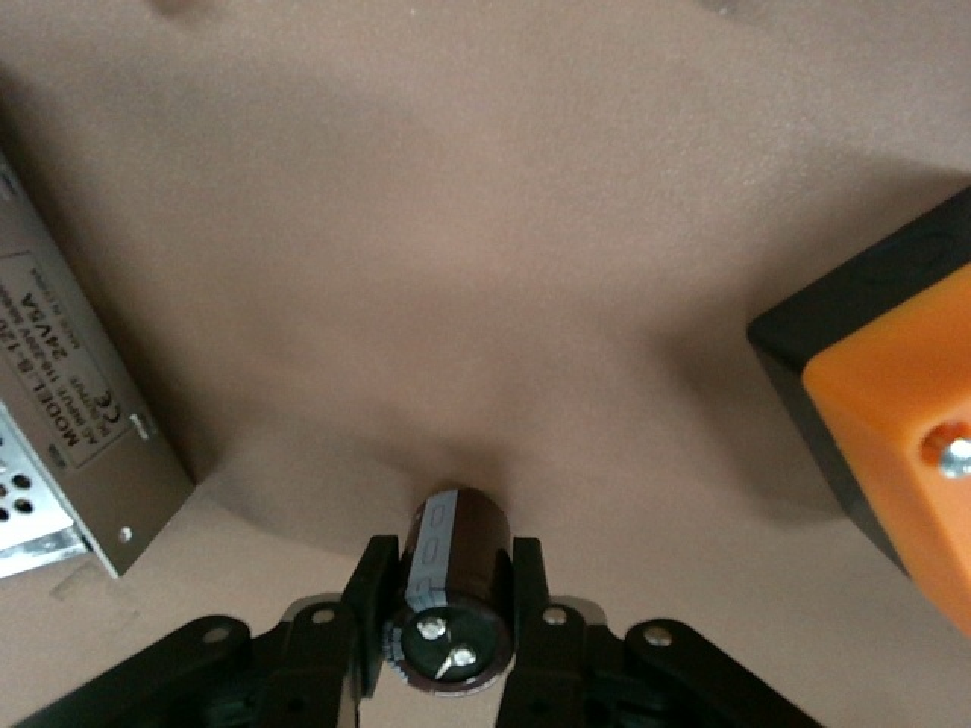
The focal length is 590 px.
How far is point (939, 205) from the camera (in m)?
0.139
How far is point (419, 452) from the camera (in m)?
0.162
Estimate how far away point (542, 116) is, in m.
0.132
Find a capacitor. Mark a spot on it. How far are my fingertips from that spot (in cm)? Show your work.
Where the fingertips would meet: pixel (453, 592), depth ≈ 16.4 cm
Capacitor: pixel (449, 625), depth ≈ 12.8 cm
Ahead = object depth − fingertip depth = 12.8 − 16.4 = -3.6 cm
Right of the fingertips ≈ 0.2 cm
Down from the fingertips ≈ -0.7 cm
Distance = √(ahead² + right² + down²) = √((-3.6)² + 0.2² + (-0.7)²) = 3.7 cm
